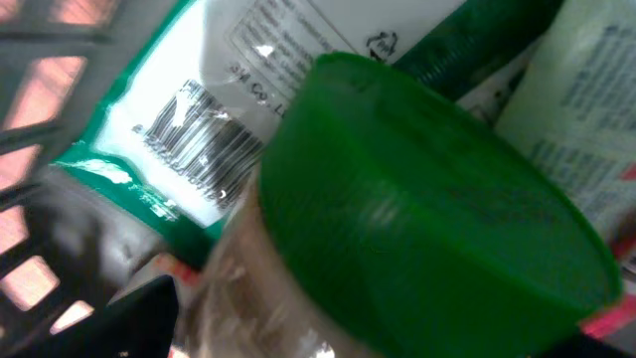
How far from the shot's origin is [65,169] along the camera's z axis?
0.112 m

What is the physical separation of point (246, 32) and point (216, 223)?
0.219 feet

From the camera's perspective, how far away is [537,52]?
7.8 centimetres

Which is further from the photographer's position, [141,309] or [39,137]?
[39,137]

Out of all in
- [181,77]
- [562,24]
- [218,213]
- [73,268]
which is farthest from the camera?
[73,268]

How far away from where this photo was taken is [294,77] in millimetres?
89

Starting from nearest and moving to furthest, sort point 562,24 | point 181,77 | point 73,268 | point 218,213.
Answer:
point 562,24 → point 181,77 → point 218,213 → point 73,268

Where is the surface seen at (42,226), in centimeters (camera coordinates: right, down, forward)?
(-10.8, 1.8, 12.4)

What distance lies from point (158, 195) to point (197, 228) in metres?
0.018

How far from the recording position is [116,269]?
14.2cm

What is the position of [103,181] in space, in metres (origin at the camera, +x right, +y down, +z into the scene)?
(-0.077, 0.001, 0.115)

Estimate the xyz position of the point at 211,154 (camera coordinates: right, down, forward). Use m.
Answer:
(-0.035, -0.008, 0.104)

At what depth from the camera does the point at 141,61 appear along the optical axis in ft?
0.301

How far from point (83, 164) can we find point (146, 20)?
0.058m

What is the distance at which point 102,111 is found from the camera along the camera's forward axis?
0.332 ft

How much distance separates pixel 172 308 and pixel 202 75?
68mm

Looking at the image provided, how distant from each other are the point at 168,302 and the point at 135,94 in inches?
2.45

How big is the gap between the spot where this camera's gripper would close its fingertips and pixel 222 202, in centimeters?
4.6

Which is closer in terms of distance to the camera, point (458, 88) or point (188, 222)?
point (458, 88)

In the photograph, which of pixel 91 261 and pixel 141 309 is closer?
pixel 141 309

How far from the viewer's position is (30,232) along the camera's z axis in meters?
0.122

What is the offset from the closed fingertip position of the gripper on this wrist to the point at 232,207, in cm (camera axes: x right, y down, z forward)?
(-3.0, -2.4, 1.9)

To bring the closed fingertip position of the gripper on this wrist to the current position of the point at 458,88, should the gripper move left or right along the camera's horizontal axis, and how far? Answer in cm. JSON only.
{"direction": "right", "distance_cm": 3.8}

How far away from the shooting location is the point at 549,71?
0.076 meters

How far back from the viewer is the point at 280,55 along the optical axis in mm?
87

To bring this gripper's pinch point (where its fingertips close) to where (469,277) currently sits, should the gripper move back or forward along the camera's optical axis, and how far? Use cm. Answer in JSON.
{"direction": "back", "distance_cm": 4.2}
